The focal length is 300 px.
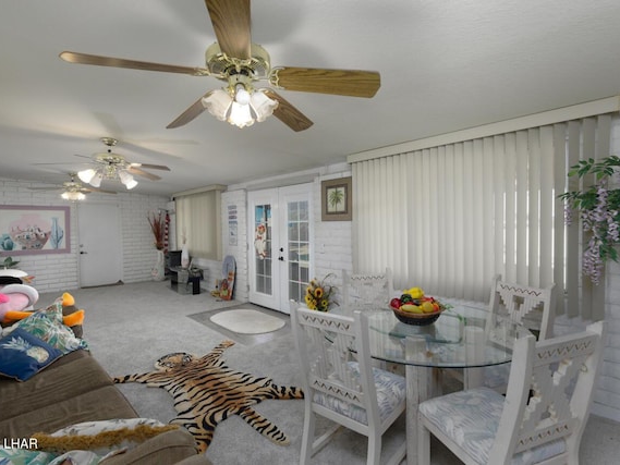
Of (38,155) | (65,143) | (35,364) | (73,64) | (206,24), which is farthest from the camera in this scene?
(38,155)

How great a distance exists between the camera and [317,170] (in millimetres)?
3913

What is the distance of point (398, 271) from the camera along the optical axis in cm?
309

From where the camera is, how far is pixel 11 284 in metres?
2.53

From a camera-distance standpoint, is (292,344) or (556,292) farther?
(292,344)

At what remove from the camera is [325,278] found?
3.76 m

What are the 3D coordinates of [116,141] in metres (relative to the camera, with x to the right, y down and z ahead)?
(-1.80, -0.85, 2.78)

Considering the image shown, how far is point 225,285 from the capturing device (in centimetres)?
543

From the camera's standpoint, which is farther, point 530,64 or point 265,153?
point 265,153

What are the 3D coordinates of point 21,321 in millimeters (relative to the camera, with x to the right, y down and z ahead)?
(-2054, 636, 2128)

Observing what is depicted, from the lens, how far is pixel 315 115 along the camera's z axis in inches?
87.5

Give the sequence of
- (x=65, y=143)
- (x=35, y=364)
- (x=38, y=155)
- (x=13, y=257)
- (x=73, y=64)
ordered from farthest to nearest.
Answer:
(x=13, y=257) → (x=38, y=155) → (x=65, y=143) → (x=35, y=364) → (x=73, y=64)

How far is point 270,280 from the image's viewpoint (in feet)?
15.8

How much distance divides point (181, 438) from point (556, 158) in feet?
9.02

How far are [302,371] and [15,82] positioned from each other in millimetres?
2293

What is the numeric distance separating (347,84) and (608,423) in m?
2.78

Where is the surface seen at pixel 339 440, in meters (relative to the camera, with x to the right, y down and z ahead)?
(0.18, 1.28, 1.86)

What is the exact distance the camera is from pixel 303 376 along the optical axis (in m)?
1.60

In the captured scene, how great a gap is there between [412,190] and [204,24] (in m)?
2.26

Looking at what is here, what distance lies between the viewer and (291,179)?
4.21 meters

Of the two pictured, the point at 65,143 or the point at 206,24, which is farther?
the point at 65,143

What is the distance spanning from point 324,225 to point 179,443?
3.12m

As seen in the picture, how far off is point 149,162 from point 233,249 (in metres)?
2.22
